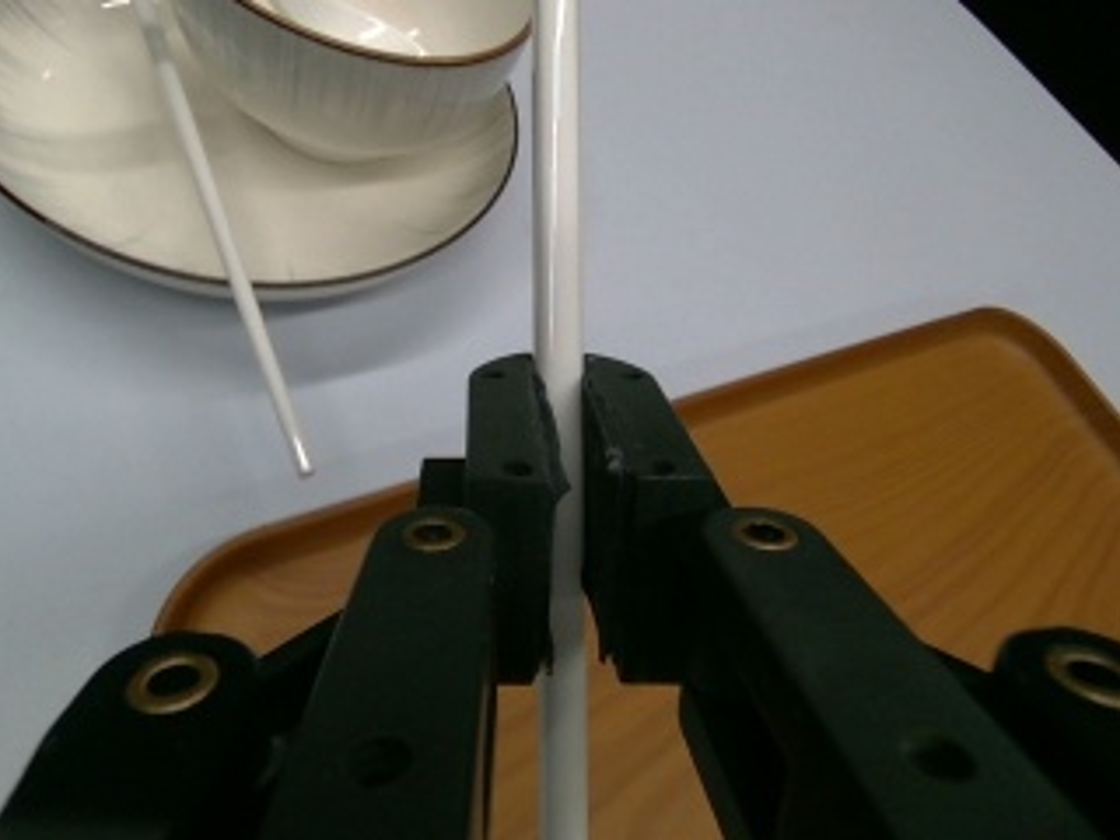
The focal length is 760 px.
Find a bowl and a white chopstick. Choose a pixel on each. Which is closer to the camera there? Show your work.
Bowl: pixel (358, 68), depth ≈ 20.4 cm
White chopstick: pixel (554, 211), depth ≈ 10.1 cm
Comparison: 10.1 < 20.4
Closer: white chopstick
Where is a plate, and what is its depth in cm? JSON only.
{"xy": [78, 173], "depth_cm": 23.3}
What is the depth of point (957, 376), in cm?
32.0
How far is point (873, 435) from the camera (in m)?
0.287
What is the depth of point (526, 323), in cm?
26.6
